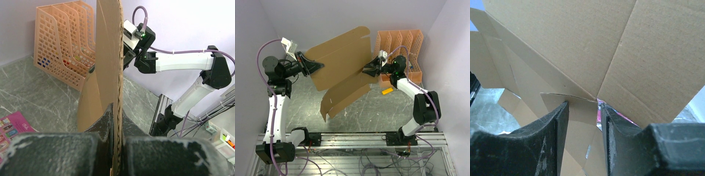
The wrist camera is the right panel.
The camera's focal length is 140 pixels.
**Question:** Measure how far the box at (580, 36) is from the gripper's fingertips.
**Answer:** 6.6cm

